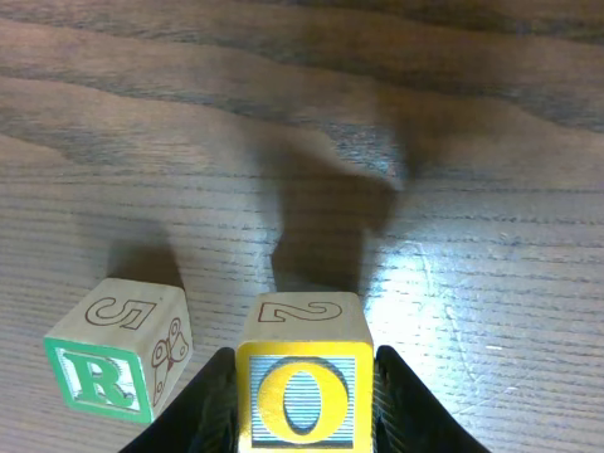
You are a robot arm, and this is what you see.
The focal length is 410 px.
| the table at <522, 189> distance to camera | 99 millimeters |
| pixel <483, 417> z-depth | 136 millimeters |
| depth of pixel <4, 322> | 161 millimeters |
